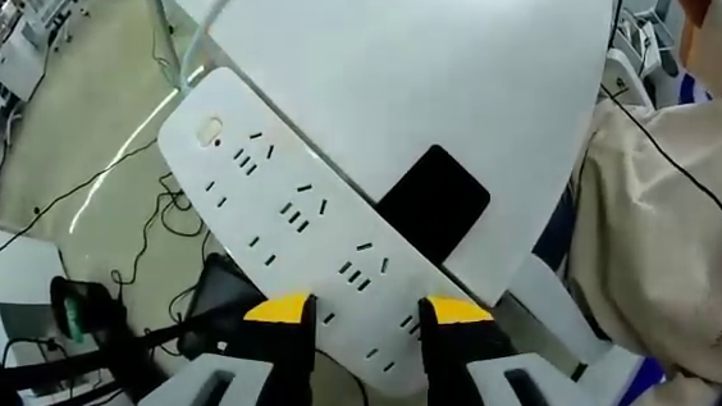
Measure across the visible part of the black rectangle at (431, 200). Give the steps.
Actual span ≈ 4.9 cm
Endpoints: (404, 175), (466, 232)
Span in the image = √((466 − 404)² + (232 − 175)²) = 84 px
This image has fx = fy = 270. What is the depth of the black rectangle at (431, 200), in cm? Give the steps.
Distance = focal length × actual span ÷ span in the image = 270 × 4.9 ÷ 84 = 15.8 cm
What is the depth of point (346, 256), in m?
0.126
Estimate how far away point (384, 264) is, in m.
0.126
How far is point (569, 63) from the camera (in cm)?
19.7
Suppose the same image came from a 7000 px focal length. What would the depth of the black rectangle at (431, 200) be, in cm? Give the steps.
Distance = focal length × actual span ÷ span in the image = 7000 × 4.9 ÷ 84 = 408.3 cm
